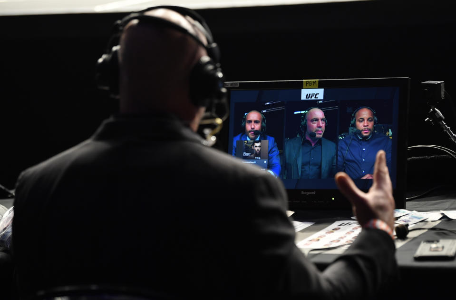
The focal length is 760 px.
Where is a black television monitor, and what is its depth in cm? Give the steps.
Location: (317, 142)
Endpoints: (229, 127), (406, 139)
Apparent size = √((406 − 229)² + (139 − 127)²) = 177 px
Real size ≈ 48.5 cm
Depth = focal length × real size / apparent size = 760 × 48.5 / 177 = 208.2 cm
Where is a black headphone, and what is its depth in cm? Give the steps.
Location: (199, 74)
Endpoints: (108, 46), (221, 69)
Apparent size = √((221 − 108)² + (69 − 46)²) = 115 px
Real size ≈ 21.2 cm
Depth = focal length × real size / apparent size = 760 × 21.2 / 115 = 140.1 cm
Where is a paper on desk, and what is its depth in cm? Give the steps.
Location: (333, 235)
Endpoints: (297, 246), (360, 226)
Apparent size = √((360 − 297)² + (246 − 226)²) = 66 px
Real size ≈ 15.6 cm
Depth = focal length × real size / apparent size = 760 × 15.6 / 66 = 179.6 cm
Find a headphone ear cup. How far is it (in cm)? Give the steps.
Location: (206, 83)
Endpoints: (206, 56), (207, 106)
Apparent size = √((207 − 206)² + (106 − 56)²) = 50 px
Real size ≈ 8.8 cm
Depth = focal length × real size / apparent size = 760 × 8.8 / 50 = 133.8 cm
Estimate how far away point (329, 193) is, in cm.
207.6
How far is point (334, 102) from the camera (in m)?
2.084
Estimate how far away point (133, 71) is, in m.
1.301
